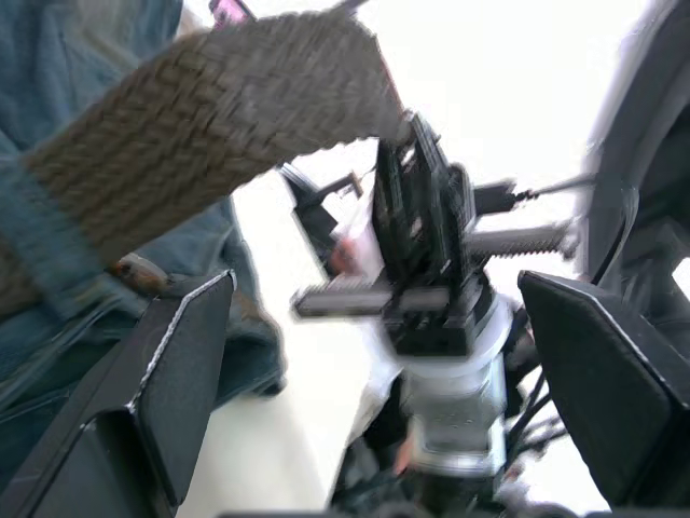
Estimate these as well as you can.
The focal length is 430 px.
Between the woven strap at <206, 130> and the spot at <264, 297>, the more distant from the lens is the spot at <264, 297>.
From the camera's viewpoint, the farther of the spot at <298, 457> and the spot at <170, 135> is the spot at <298, 457>.
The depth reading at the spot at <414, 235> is 16.0 cm.
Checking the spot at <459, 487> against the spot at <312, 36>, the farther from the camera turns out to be the spot at <459, 487>.
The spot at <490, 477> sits 26.4 cm from the camera.
